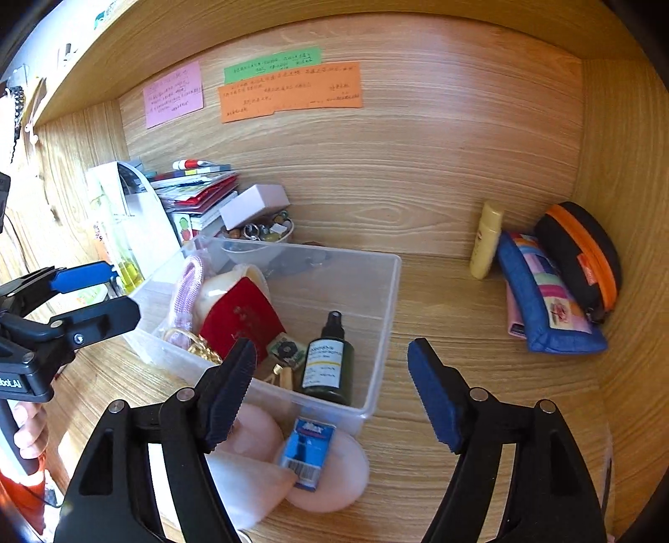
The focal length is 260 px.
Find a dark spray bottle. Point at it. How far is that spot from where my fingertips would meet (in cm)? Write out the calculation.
Where the fingertips would meet: pixel (333, 348), depth ≈ 12.9 cm
Dark spray bottle: pixel (328, 366), depth ≈ 18.5 cm
Ahead = object depth - fingertip depth = 18.5 - 12.9 = 5.6 cm
Right of the fingertips ≈ -0.3 cm
Down from the fingertips ≈ 3.0 cm
Total distance = √(ahead² + right² + down²) = √(5.6² + (-0.3)² + 3.0²) = 6.4 cm
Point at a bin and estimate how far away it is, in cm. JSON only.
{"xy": [312, 281], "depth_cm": 29.2}
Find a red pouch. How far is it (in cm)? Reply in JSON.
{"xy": [242, 313], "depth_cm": 21.7}
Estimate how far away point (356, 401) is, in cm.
20.2
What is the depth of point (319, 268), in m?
0.28
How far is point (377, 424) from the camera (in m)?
0.18
